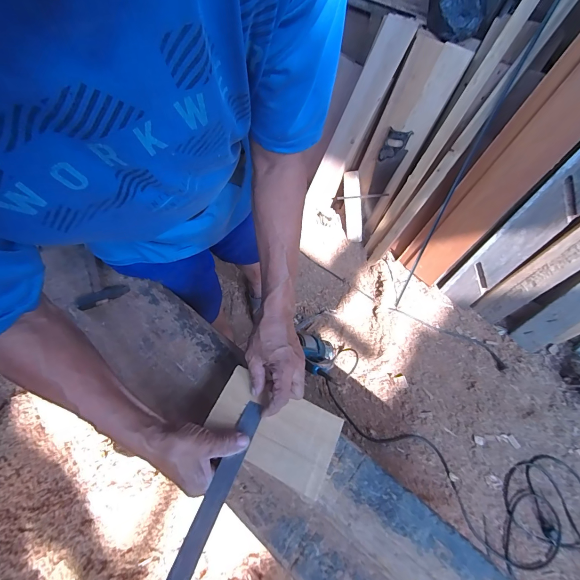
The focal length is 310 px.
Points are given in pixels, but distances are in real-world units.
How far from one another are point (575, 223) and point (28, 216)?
1.31 meters

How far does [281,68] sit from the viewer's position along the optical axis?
0.27 metres

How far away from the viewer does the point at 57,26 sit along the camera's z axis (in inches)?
6.25

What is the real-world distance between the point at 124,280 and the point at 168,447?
0.37m

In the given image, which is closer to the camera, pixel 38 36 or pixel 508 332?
pixel 38 36

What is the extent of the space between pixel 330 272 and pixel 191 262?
0.85 metres

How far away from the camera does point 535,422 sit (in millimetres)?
1196

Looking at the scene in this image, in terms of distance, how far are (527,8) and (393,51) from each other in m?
0.38

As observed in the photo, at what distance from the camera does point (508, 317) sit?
1.32 meters

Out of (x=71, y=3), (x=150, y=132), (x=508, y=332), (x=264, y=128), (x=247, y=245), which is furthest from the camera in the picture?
(x=508, y=332)

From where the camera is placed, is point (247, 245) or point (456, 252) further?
point (456, 252)

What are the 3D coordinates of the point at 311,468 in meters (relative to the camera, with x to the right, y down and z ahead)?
(0.029, 0.239, 0.431)

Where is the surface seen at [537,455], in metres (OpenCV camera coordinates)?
(0.887, 0.589, 1.150)

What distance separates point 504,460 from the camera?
44.43 inches

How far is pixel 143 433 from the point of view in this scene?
373 mm

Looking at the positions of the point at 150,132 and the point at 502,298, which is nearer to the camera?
the point at 150,132

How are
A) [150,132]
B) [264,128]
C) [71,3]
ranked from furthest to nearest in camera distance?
[264,128] → [150,132] → [71,3]

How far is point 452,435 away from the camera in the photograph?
1.14 meters

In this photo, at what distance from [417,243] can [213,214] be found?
3.329 feet

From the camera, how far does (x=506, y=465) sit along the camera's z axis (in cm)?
112.0

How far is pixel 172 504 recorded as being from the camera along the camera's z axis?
0.62 metres

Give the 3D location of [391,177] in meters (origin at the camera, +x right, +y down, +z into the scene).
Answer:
(0.431, -0.480, 1.273)

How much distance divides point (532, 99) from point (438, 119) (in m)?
0.30
